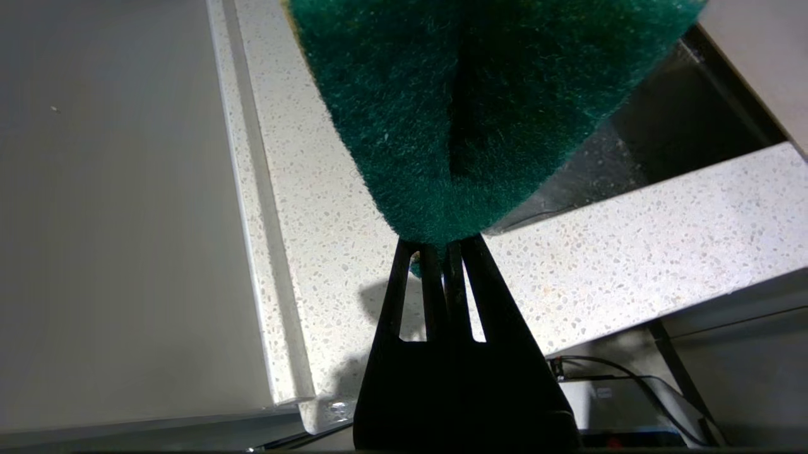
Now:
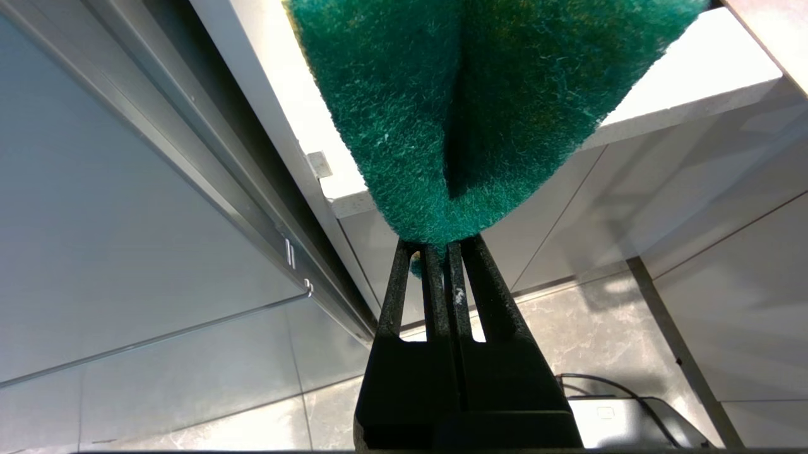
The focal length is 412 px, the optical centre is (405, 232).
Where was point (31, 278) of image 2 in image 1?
out of view
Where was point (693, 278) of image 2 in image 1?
[723, 351]
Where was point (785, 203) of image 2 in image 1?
out of view
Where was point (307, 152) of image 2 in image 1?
[275, 406]
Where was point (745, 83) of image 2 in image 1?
out of view
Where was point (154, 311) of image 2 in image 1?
out of view
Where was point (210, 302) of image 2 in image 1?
out of view
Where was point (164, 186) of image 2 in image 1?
out of view
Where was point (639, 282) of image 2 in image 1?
[658, 338]
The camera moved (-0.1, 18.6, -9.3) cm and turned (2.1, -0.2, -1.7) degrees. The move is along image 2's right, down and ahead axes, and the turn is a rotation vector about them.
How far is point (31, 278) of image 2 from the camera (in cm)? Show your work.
In image 1: out of view, so can't triangulate
Estimated depth ≈ 26.5 cm
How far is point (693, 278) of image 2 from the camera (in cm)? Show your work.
In image 1: (723, 351)
Lens distortion: small
With the camera's turn undone = (723, 351) rotated by (-2.1, 0.2, 1.7) degrees = (725, 377)
Parallax in y = 377 − 278 = 99 px
Pixels from centre = 377 − 232 = 145 px
Depth = (focal length × move down − pixels from centre × move ahead) / parallax = (412 × 18.6 − 145 × (-9.3)) / 99 = (7663.2 − (-1348.5)) / 99 = 9011.7 / 99 = 91.0 cm
